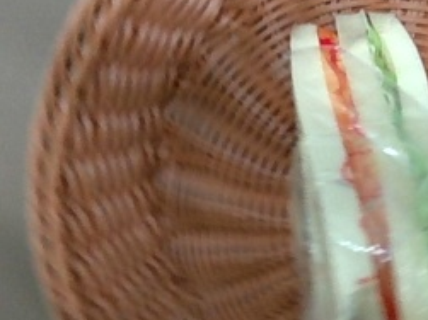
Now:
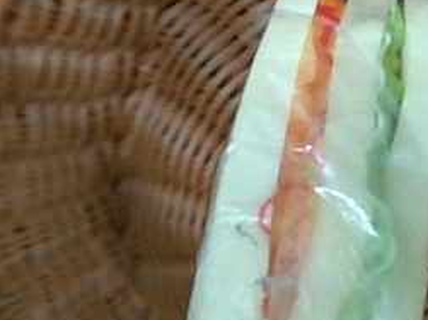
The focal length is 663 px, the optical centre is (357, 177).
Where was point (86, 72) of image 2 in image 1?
[123, 167]
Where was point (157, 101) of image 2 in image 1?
[179, 173]
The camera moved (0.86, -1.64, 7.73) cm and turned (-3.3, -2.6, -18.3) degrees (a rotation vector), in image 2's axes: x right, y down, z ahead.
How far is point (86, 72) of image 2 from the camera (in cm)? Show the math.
In image 1: (123, 167)
Lens distortion: small
Corrected for the turn = (123, 167) rotated by (3.3, 2.6, 18.3) degrees = (175, 62)
Disparity in x = 175 − 86 = 89 px
Pixels from centre = 175 − 357 = -182 px
Depth = (focal length × move right − pixels from centre × move ahead) / disparity = (663 × 0.86 − (-182) × 7.73) / 89 = (570.18 − (-1406.86)) / 89 = 1977.04 / 89 = 22.2 cm
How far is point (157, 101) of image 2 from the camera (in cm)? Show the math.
In image 1: (179, 173)
Lens distortion: small
Corrected for the turn = (179, 173) rotated by (3.3, 2.6, 18.3) degrees = (226, 85)
Disparity in x = 226 − 157 = 69 px
Pixels from centre = 226 − 357 = -131 px
Depth = (focal length × move right − pixels from centre × move ahead) / disparity = (663 × 0.86 − (-131) × 7.73) / 69 = (570.18 − (-1012.63)) / 69 = 1582.81 / 69 = 22.9 cm
